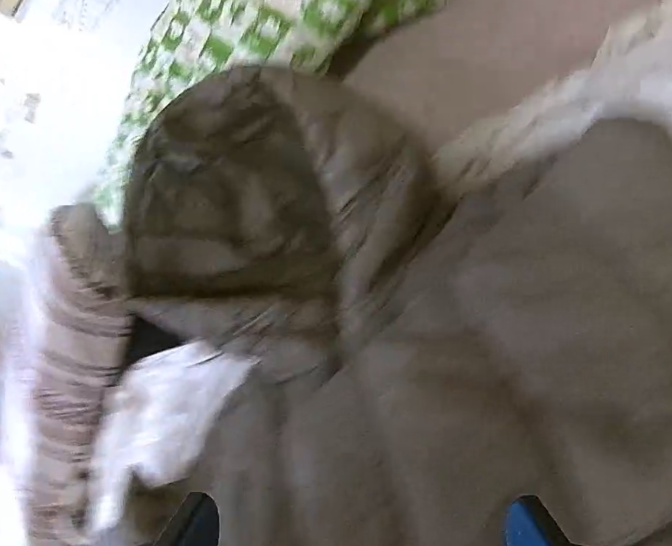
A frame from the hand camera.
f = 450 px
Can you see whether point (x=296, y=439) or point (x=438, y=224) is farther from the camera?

Point (x=438, y=224)

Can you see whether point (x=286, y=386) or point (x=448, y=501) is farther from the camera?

Point (x=286, y=386)

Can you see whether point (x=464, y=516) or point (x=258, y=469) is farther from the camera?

Point (x=258, y=469)

